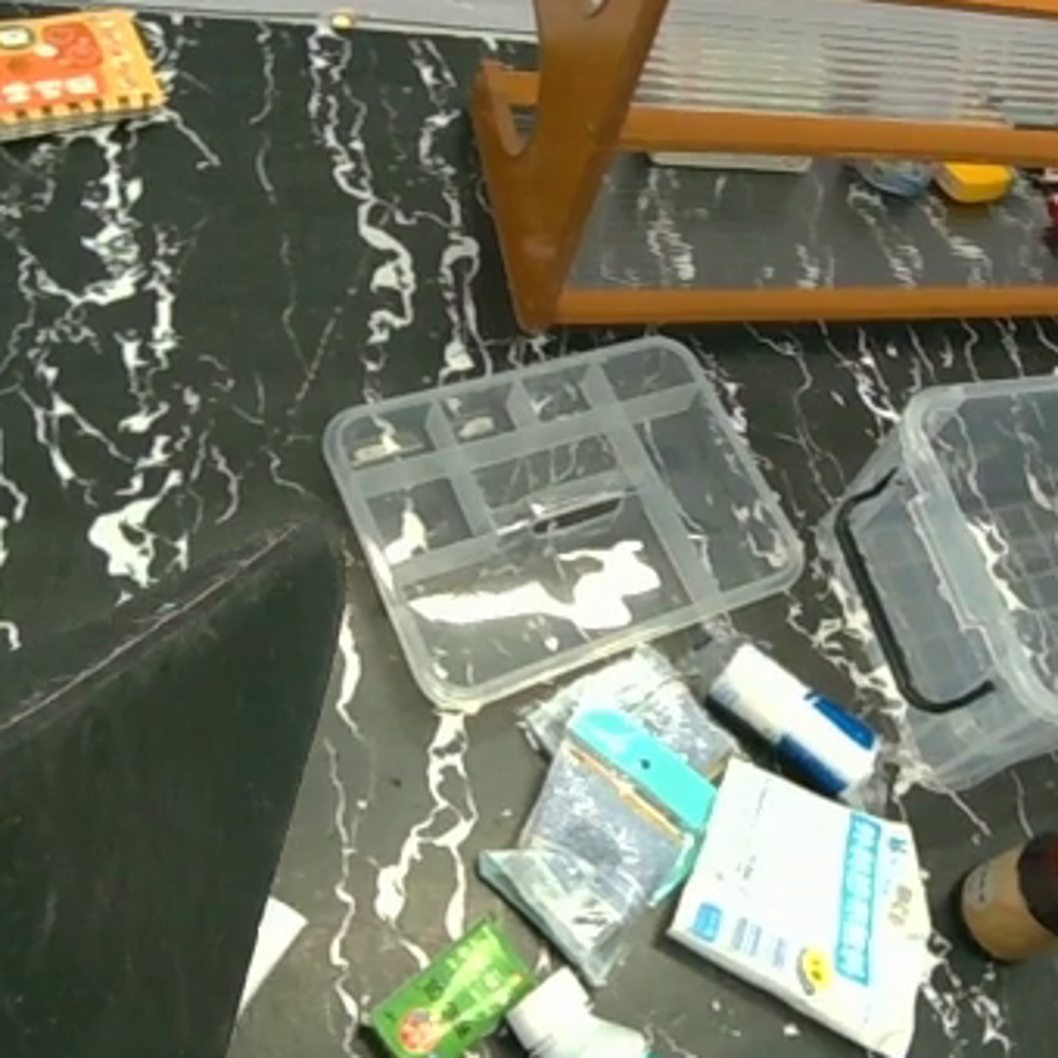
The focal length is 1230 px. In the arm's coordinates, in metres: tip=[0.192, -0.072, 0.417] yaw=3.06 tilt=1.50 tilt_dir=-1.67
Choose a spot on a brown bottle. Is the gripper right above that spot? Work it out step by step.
Brown bottle: at (1037, 894)
Going straight down, the gripper lands at: (333, 1027)
Error right in the image ≈ 0.272 m
Error up in the image ≈ 0.057 m
Image right, in the arm's axes = (cos(yaw), sin(yaw)) = (cos(3.06), sin(3.06)) = (-0.997, 0.082)
Image up, in the arm's axes = (-sin(yaw), cos(yaw)) = (-0.082, -0.997)
Move = error right * image right + error up * image up = 0.272 * (-0.997, 0.082) + 0.057 * (-0.082, -0.997) = (-0.276, -0.035) m
New position = tip + move = (0.192, -0.072) + (-0.276, -0.035) = (-0.084, -0.107) m
Distance to move = sqrt((-0.276)^2 + (-0.035)^2) = 0.278 m
Lined up (within 0.02 m)? 0.278 >= 0.02, so no
